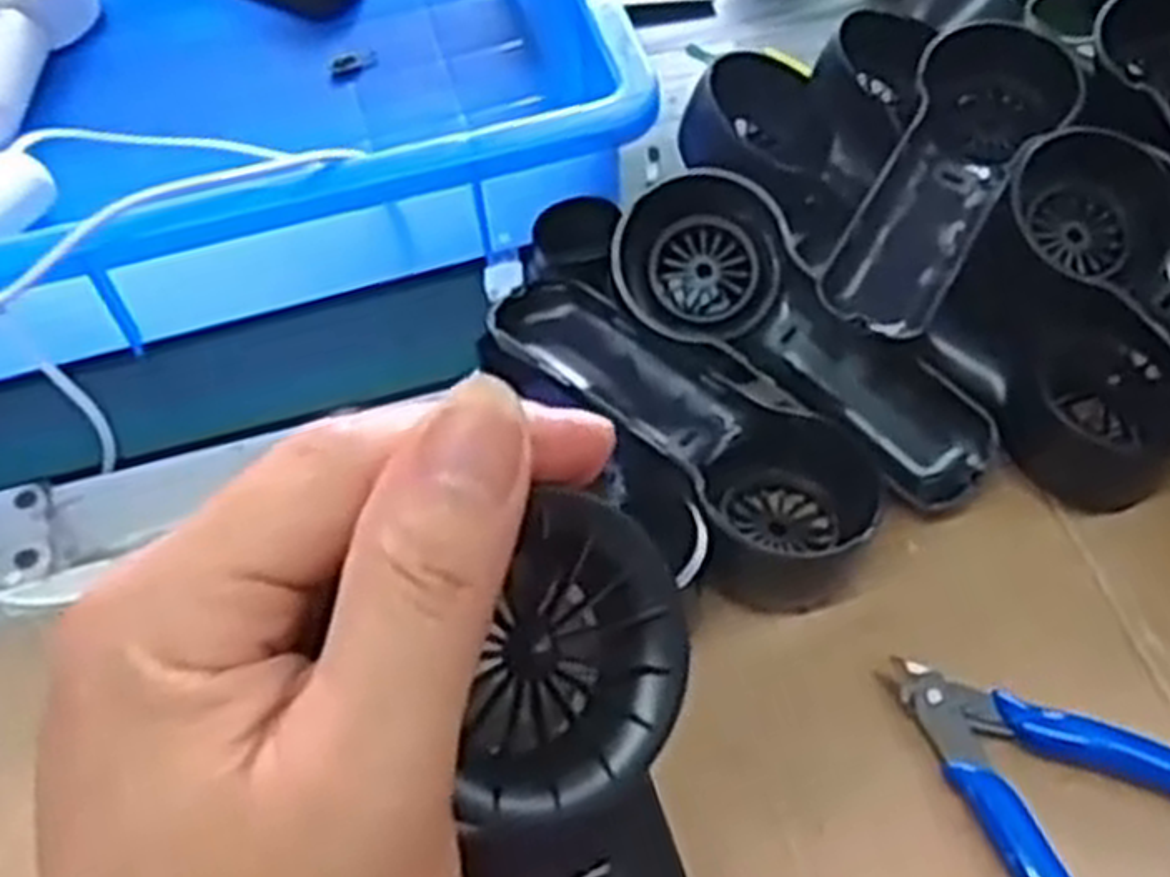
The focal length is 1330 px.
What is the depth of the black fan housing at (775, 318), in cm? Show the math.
Edges: (631, 208), (995, 455)
True span: about 15.5 cm
Span in the image = sqrt((995 - 631)^2 + (455 - 208)^2) = 440 px
Depth = focal length * true span / span in the image = 1330 * 15.5 / 440 = 46.9 cm
